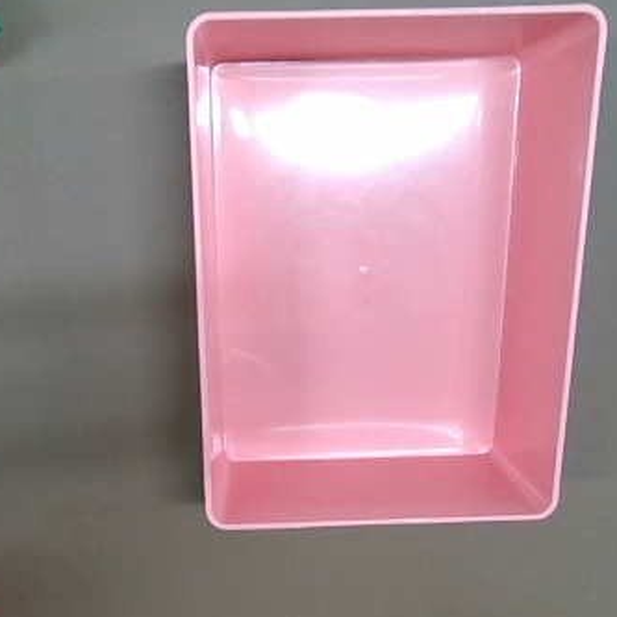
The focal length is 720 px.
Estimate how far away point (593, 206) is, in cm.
53.0
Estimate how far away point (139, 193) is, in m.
0.524
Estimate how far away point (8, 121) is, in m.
0.508
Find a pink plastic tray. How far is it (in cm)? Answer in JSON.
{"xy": [391, 160], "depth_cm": 51.8}
